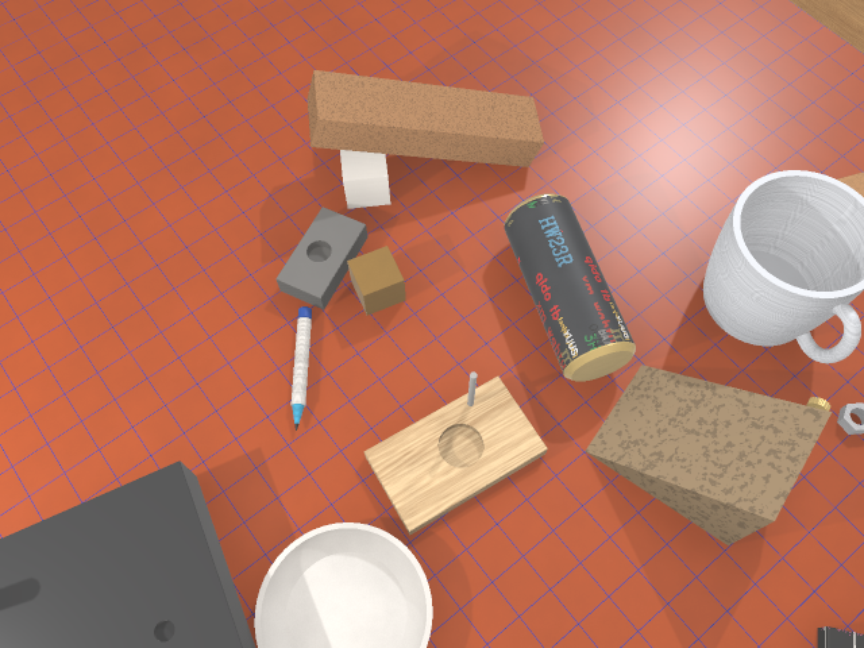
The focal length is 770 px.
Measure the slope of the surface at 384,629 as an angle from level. 0 degrees
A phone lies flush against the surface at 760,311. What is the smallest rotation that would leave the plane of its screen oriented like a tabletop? 87 degrees
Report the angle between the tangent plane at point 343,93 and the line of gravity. 72 degrees
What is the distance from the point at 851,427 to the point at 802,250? 0.13 metres
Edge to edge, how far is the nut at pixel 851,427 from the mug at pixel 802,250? 0.03 metres
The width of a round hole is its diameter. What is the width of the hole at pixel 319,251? 0.02 metres
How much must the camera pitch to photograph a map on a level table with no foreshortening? 26 degrees
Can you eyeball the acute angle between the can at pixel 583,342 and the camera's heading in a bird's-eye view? 16 degrees
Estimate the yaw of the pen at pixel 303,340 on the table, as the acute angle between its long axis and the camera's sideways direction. 90 degrees
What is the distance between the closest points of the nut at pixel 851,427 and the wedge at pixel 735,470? 0.05 metres
